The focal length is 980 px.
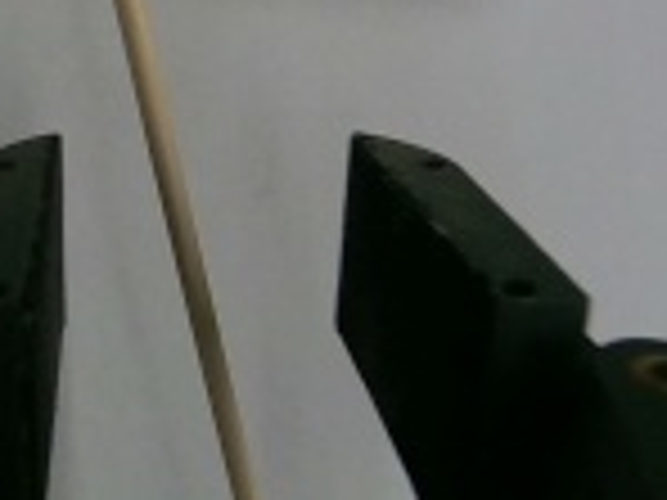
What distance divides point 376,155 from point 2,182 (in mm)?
33

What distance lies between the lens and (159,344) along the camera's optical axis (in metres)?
0.15

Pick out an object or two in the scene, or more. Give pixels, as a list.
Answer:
- skewer (137, 65)

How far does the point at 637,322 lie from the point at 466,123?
3.06 inches

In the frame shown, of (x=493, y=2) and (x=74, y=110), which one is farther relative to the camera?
(x=493, y=2)

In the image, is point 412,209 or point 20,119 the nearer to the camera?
point 412,209

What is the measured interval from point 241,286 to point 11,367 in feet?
0.32

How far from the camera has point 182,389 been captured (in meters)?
0.15

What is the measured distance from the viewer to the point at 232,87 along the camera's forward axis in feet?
0.53

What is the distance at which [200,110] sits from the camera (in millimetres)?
157

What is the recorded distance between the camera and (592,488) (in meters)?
0.07

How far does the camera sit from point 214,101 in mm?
159

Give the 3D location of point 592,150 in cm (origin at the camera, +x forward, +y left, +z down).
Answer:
(25.1, -6.0, -2.4)

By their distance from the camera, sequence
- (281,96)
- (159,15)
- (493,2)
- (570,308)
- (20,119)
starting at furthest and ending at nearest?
(493,2) → (281,96) → (159,15) → (20,119) → (570,308)

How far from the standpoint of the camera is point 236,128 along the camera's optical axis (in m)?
0.16

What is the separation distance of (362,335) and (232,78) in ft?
0.26

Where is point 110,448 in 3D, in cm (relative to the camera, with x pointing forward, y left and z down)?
(14.0, 3.2, 2.8)

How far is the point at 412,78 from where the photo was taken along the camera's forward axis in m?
0.20
